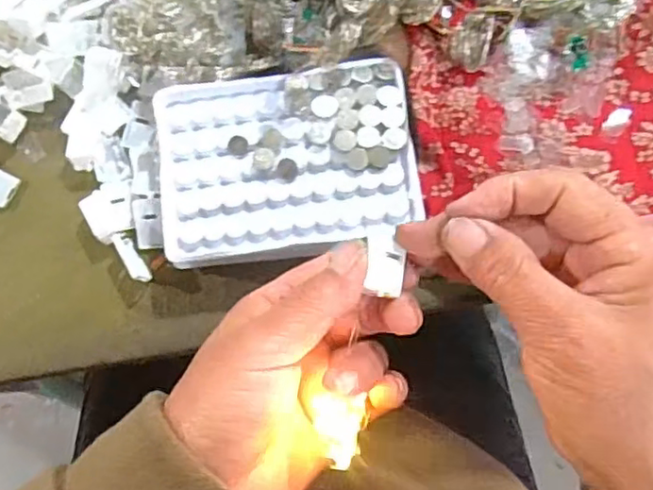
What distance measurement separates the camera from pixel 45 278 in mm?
338

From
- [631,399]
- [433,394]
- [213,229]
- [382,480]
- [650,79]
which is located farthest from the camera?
[433,394]

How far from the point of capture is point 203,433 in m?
0.224

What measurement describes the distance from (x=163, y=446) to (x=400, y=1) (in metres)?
0.232

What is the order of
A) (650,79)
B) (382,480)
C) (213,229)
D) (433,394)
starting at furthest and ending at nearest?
(433,394) > (382,480) > (650,79) > (213,229)

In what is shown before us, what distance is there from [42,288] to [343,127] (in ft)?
0.615

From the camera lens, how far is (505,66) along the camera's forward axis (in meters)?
0.345

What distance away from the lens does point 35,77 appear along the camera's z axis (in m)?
0.337

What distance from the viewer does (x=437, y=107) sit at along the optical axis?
0.332 metres

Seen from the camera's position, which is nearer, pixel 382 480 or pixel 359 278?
pixel 359 278

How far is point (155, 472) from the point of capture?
218 millimetres

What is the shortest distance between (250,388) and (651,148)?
246 millimetres

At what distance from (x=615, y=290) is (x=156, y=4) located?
0.255 m

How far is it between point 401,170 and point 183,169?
0.112 metres

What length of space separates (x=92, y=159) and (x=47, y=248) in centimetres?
5.7

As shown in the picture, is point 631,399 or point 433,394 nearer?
point 631,399

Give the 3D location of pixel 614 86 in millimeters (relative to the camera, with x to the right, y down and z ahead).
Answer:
(151, -83, 346)

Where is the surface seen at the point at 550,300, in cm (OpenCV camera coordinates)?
(7.8, 2.0, 22.6)

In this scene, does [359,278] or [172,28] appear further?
[172,28]

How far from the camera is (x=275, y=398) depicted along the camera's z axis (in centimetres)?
23.3

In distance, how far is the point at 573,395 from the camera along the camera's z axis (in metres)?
0.222

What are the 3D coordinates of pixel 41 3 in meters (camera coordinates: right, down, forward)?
(-0.159, -0.134, 0.341)

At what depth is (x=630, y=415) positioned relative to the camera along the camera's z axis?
21.8 cm
